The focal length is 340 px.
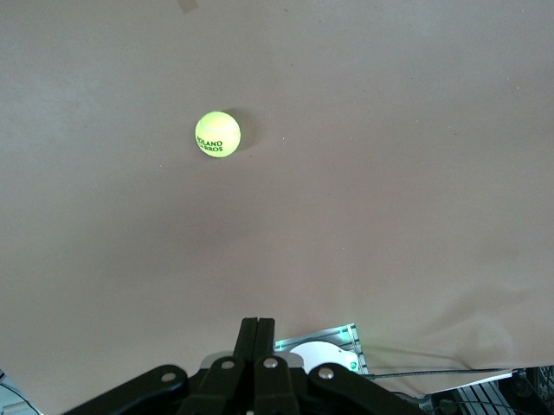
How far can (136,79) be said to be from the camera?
1.681ft

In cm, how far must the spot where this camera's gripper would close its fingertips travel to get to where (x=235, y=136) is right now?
37.1

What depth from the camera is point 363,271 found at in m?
0.656

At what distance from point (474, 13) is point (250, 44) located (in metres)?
0.329

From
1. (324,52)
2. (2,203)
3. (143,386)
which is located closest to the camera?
(143,386)

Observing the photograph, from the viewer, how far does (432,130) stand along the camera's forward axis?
0.548 metres

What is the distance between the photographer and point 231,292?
26.51 inches

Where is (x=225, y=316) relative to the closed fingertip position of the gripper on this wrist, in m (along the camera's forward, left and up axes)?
(0.532, 0.102, -0.156)

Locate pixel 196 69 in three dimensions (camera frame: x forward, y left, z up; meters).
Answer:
(0.507, 0.127, 0.216)

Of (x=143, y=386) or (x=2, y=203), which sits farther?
(x=2, y=203)

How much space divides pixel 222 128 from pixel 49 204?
0.364 m

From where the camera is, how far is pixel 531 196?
596 mm

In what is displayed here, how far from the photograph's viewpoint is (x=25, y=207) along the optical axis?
59.3cm

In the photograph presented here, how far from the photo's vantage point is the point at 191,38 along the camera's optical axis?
49.0cm

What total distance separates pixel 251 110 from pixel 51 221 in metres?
0.418

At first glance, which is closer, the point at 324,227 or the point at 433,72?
the point at 433,72

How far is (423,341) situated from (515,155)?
42.5cm

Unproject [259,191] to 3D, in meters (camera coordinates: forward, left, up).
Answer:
(0.587, 0.036, 0.035)

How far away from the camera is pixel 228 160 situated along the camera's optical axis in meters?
0.564

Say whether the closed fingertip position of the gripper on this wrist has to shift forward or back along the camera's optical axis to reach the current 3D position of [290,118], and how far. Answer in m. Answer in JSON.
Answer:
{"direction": "forward", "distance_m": 0.374}

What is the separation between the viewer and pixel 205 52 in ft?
1.632

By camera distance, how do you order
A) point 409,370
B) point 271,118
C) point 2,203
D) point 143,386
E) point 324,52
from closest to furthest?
point 143,386, point 324,52, point 271,118, point 2,203, point 409,370

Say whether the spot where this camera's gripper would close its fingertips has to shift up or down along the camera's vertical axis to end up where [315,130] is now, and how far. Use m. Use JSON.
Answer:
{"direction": "up", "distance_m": 0.194}

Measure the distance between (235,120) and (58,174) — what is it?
0.322 meters

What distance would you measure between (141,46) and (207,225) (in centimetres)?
30.4

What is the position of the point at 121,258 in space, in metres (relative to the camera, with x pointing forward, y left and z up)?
(0.638, 0.302, -0.089)
